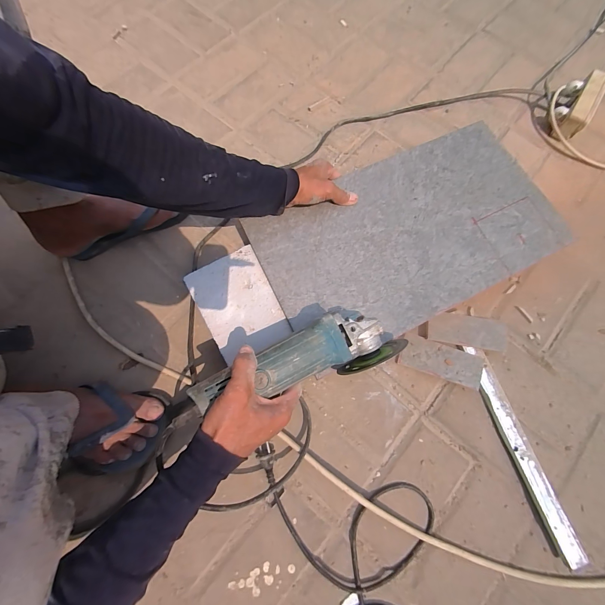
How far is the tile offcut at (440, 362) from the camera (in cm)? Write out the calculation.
Opposite edges: (404, 349), (481, 376)
Physical size ≈ 13.9 cm
Size in the image = sqrt((481 - 404)^2 + (376 - 349)^2) = 82 px
Focal length ≈ 280 px
Depth = focal length * physical size / size in the image = 280 * 13.9 / 82 = 47.5 cm
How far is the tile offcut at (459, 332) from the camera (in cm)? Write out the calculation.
Opposite edges: (422, 325), (507, 338)
Physical size ≈ 14.9 cm
Size in the image = sqrt((507 - 422)^2 + (338 - 325)^2) = 86 px
Depth = focal length * physical size / size in the image = 280 * 14.9 / 86 = 48.5 cm
